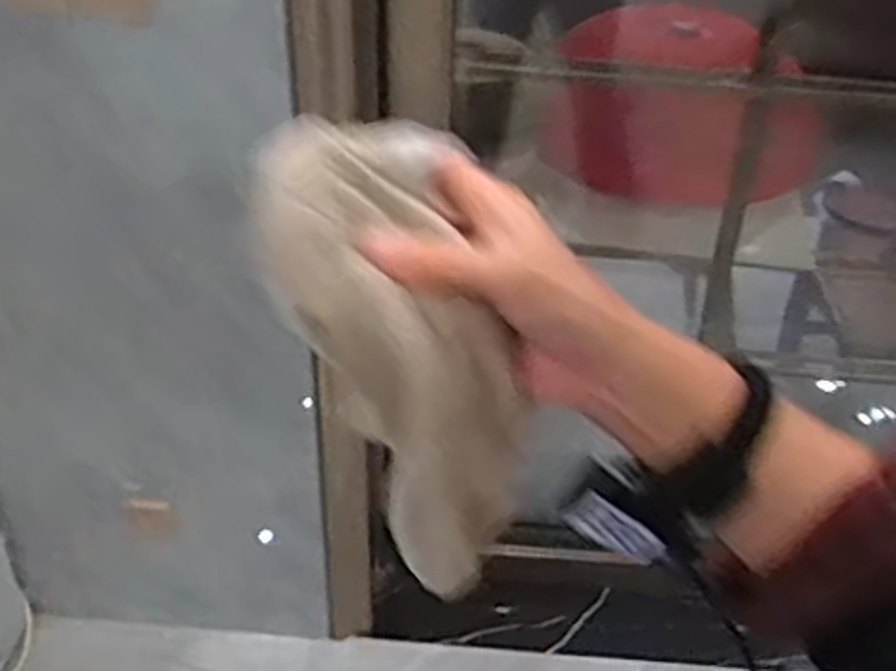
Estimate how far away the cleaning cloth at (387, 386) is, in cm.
46.7
